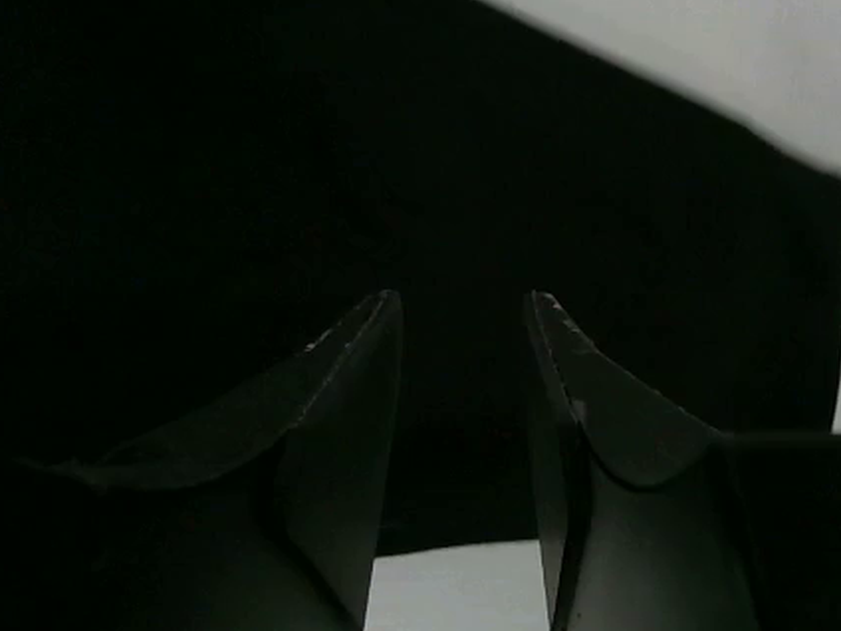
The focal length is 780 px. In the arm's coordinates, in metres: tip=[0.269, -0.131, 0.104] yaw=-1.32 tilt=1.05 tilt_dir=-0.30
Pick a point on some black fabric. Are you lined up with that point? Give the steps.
Black fabric: at (189, 124)
Spot straight below the gripper: (266, 276)
Error right in the picture ≈ -0.019 m
Error up in the picture ≈ 0.041 m
Picture right, in the arm's axes = (cos(yaw), sin(yaw)) = (cos(-1.32), sin(-1.32)) = (0.248, -0.969)
Picture up, in the arm's axes = (-sin(yaw), cos(yaw)) = (0.969, 0.248)
Move = error right × picture right + error up × picture up = -0.019 × (0.248, -0.969) + 0.041 × (0.969, 0.248) = (0.035, 0.029) m
Target = tip + move = (0.269, -0.131) + (0.035, 0.029) = (0.304, -0.102) m
Length of the move = √(0.035² + 0.029²) = 0.045 m
Lined up (within 0.02 m)? 0.045 ≥ 0.02, so no
